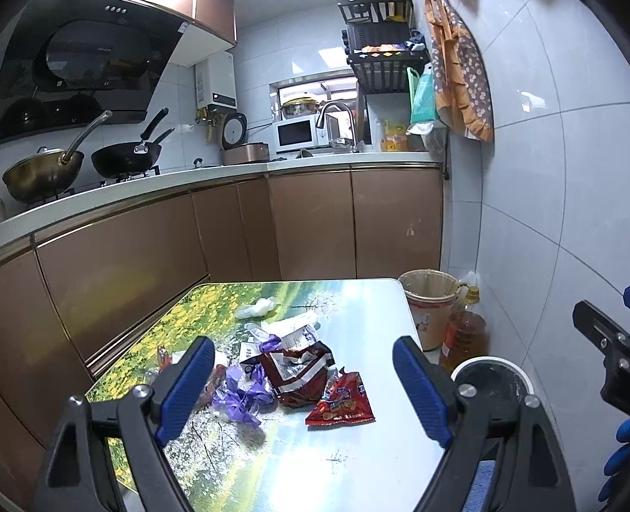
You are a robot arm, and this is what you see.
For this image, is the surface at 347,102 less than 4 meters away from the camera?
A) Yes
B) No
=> A) Yes
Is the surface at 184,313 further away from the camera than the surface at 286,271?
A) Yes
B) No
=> B) No
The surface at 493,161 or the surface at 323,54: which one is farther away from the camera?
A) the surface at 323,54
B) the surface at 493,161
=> A) the surface at 323,54
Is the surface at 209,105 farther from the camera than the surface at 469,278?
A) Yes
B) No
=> A) Yes
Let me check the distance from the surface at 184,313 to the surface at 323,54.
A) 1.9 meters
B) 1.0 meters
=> A) 1.9 meters
